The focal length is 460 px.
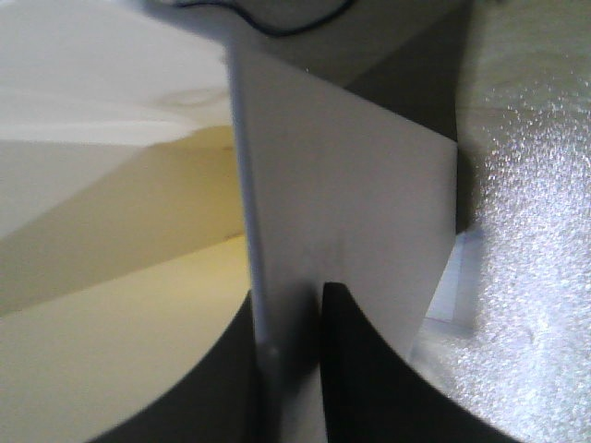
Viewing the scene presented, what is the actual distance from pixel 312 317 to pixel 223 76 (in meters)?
0.118

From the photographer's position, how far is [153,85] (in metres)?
0.199

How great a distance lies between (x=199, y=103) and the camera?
255 millimetres

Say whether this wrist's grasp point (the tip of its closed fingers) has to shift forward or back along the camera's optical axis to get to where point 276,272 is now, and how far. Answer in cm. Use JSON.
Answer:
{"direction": "back", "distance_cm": 2.1}

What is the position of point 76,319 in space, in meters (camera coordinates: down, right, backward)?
(0.081, -0.159, -0.330)

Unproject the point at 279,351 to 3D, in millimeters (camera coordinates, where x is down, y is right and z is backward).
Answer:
(31, -4, -99)

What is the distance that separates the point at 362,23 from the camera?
0.579 metres

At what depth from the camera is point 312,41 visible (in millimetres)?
611

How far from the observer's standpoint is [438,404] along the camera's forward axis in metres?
0.069

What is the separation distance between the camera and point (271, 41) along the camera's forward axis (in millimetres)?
641

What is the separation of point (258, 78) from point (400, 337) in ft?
0.517

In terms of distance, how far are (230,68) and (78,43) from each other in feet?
0.265

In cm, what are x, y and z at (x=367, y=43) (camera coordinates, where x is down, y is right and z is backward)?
(-20.5, 8.8, -57.8)

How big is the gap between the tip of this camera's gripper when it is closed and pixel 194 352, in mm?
250

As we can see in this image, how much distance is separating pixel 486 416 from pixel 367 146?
0.513m

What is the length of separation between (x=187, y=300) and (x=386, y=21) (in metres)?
0.405

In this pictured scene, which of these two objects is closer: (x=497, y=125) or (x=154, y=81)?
(x=154, y=81)

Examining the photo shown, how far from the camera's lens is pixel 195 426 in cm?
6.1

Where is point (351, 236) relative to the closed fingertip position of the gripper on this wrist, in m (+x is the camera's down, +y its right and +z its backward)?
(-0.020, 0.017, -0.027)

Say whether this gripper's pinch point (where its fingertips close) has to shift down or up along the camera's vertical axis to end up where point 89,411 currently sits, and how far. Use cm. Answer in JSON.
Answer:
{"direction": "down", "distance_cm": 8.3}

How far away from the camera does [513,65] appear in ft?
1.674

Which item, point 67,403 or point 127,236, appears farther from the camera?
point 127,236

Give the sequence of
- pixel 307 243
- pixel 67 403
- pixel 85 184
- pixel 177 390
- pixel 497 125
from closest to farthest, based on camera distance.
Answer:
1. pixel 177 390
2. pixel 307 243
3. pixel 67 403
4. pixel 85 184
5. pixel 497 125

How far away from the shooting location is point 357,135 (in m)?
0.158

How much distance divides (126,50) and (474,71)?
468 mm

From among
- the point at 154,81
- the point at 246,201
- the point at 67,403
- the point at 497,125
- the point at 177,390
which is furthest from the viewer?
the point at 497,125

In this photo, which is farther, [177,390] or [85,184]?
[85,184]
